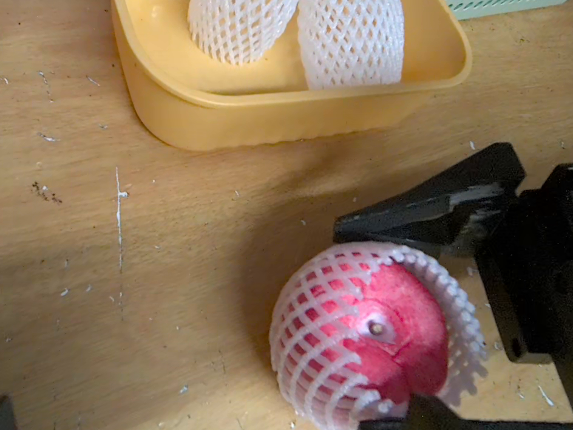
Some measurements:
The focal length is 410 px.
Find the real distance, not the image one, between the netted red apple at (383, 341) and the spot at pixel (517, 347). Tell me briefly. approx 3.0 inches
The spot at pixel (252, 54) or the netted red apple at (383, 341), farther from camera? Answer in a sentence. The spot at pixel (252, 54) lies farther out.
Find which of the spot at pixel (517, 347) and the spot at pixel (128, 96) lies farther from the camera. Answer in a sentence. The farther one is the spot at pixel (128, 96).
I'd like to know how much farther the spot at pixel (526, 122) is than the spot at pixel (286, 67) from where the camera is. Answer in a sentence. The gap is 4.3 inches.
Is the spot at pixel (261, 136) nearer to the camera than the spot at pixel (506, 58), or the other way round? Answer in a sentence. The spot at pixel (261, 136) is nearer the lens.
